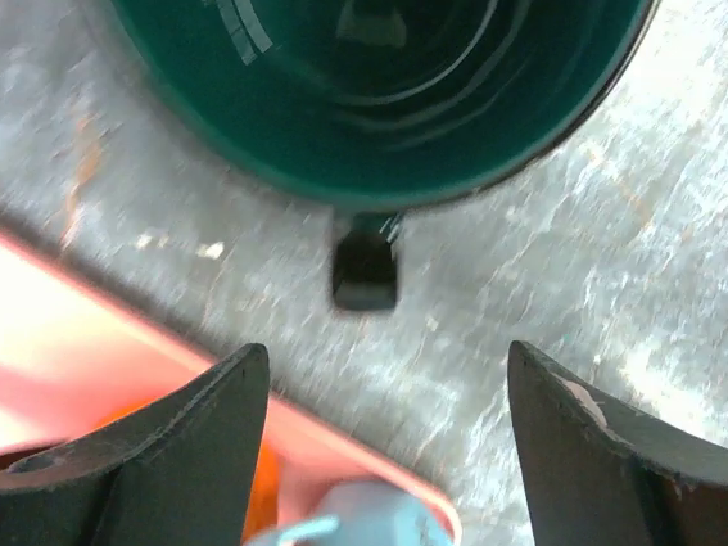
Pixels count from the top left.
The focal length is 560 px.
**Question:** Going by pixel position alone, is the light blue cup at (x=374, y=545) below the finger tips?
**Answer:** yes

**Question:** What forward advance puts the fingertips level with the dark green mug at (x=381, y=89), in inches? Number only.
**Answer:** 2.7

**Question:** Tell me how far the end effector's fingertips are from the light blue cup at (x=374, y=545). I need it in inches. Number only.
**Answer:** 3.4

